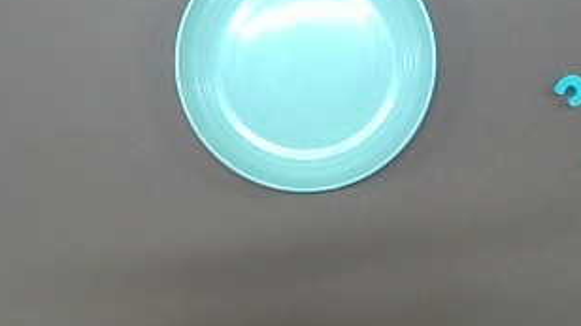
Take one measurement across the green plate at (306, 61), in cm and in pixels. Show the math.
Actual span ≈ 19.6 cm
Edge pixels: (176, 61), (434, 61)
Span in the image = 434 − 176 = 258 px
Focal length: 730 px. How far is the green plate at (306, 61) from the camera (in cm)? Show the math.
Distance from the camera = focal length × actual span ÷ span in the image = 730 × 19.6 ÷ 258 = 55.5 cm
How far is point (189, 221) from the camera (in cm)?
59.2
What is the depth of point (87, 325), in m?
0.60
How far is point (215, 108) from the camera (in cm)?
57.1
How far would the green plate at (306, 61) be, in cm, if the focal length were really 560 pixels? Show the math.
Distance from the camera = focal length × actual span ÷ span in the image = 560 × 19.6 ÷ 258 = 42.5 cm
